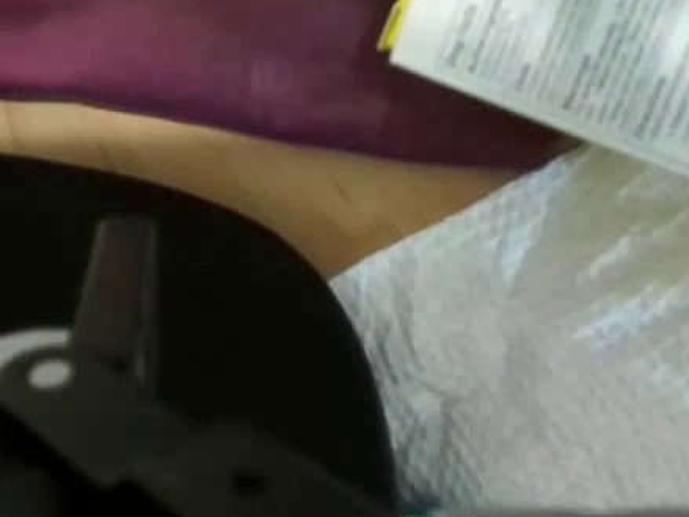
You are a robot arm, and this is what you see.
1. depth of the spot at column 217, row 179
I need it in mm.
About 245 millimetres
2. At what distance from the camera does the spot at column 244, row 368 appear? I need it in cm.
About 21.9 centimetres
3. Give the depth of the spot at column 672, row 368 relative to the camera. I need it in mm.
About 214 millimetres
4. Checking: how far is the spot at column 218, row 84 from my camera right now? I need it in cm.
About 23.4 centimetres
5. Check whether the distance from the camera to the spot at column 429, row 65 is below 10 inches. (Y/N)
Y
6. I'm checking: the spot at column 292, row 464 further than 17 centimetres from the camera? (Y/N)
N
